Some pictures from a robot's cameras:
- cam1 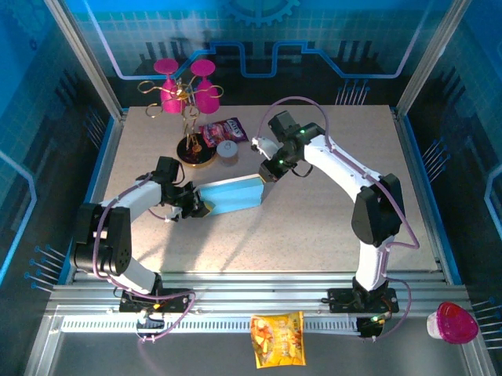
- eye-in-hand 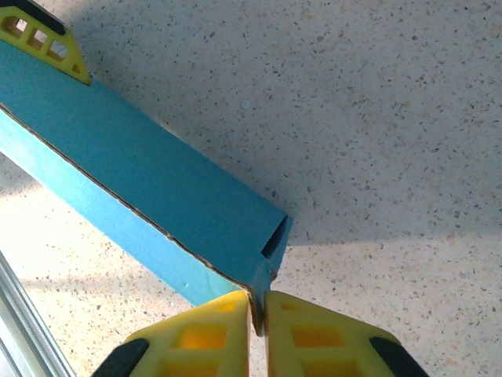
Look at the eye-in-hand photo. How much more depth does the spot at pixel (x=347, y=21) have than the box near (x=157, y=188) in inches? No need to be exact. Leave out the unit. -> 3
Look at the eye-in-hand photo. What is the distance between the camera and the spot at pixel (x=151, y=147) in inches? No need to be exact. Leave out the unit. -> 7
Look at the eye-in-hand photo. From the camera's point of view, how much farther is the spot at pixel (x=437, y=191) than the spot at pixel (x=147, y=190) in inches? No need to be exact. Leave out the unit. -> 3
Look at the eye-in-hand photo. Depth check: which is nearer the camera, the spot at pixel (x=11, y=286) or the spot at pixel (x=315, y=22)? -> spot at pixel (x=315, y=22)
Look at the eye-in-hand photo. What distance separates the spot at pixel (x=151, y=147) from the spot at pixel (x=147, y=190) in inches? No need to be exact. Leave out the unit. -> 2
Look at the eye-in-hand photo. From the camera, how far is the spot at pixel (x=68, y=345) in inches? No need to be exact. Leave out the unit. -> 11
